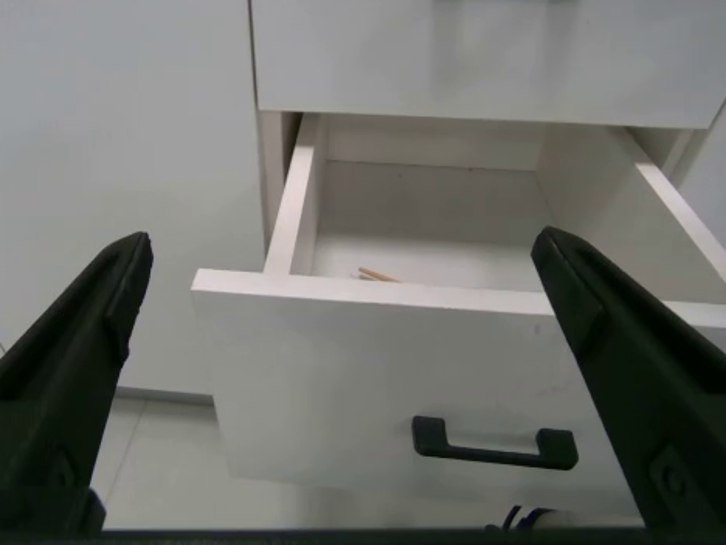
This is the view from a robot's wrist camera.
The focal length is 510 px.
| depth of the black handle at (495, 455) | 0.338 metres |
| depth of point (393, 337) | 0.294 metres |
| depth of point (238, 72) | 0.414 metres |
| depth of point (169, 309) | 0.589 metres |
